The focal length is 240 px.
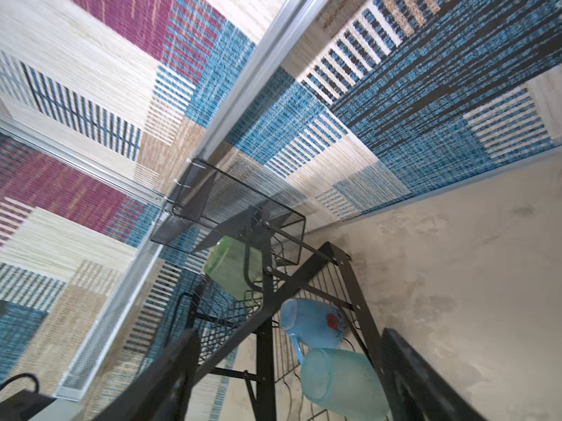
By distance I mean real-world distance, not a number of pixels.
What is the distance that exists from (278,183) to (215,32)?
0.333 meters

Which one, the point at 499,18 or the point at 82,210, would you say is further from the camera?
the point at 82,210

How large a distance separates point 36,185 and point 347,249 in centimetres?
84.6

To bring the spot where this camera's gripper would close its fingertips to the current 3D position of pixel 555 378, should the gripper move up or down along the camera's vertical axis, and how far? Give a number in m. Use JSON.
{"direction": "down", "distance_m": 0.113}

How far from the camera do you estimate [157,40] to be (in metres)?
0.362

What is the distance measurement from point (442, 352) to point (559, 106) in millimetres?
342

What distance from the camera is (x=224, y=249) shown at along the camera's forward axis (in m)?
0.366

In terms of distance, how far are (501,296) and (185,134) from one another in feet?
2.005

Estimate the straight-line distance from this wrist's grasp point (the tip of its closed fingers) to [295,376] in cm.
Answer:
49.6

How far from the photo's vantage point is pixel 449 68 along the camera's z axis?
0.301 m

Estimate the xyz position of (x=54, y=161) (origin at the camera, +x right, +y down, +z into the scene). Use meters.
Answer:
(-0.650, -0.131, 0.703)

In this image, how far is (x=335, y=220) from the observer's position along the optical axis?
2.184 feet

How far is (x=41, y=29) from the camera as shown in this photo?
0.390 metres

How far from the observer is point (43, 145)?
0.668 metres

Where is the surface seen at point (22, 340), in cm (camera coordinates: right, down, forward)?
(-61.0, 28.7, 58.4)

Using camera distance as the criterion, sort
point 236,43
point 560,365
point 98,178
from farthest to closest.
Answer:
point 98,178 → point 236,43 → point 560,365

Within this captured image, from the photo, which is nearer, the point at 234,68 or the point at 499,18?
the point at 499,18

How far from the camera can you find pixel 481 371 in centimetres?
28.6

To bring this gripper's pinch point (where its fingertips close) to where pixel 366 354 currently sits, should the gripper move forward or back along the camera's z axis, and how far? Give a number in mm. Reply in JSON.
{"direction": "forward", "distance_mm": 248}

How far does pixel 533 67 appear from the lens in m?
0.275

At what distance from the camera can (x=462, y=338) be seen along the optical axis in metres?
0.315

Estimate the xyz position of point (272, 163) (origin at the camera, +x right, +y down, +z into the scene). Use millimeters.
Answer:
(-20, -103, 553)

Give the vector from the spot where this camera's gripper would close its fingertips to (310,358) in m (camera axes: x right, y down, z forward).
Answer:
(0.039, 0.144, 0.238)

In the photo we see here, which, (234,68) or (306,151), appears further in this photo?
(306,151)

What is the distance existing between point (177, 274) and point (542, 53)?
0.923 meters

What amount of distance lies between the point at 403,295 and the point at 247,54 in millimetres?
443

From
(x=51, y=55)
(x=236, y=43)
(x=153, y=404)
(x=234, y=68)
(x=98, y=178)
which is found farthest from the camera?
(x=98, y=178)
